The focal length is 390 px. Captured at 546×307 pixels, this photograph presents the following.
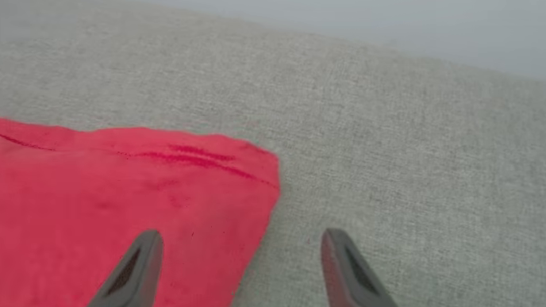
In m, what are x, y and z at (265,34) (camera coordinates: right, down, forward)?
(-0.006, -0.085, 0.289)

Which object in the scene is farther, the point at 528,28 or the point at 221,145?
the point at 528,28

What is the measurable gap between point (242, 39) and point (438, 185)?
161mm

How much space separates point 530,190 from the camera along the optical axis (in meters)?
0.235

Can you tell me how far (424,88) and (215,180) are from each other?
154 mm

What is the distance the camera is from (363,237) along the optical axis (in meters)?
0.210

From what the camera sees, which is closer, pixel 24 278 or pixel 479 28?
pixel 24 278

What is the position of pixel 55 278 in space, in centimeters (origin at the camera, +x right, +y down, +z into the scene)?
(-10.5, 6.0, 17.7)

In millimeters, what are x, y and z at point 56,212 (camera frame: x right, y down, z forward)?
(-112, 31, 193)

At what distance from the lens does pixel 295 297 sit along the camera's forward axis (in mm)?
191

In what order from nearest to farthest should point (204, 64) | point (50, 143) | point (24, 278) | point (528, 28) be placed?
point (24, 278)
point (50, 143)
point (204, 64)
point (528, 28)

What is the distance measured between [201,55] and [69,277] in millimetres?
165

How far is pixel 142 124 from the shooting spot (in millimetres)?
234

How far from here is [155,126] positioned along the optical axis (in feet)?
0.769

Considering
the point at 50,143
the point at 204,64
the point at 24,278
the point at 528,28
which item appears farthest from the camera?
the point at 528,28

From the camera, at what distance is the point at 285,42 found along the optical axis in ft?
0.936

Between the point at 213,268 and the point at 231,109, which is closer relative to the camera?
the point at 213,268

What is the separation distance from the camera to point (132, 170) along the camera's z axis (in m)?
0.209

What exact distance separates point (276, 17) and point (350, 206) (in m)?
0.266

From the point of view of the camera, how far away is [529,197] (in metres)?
0.233

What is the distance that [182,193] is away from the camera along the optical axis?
203 mm

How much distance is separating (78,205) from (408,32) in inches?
13.56

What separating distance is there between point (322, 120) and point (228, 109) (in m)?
0.058
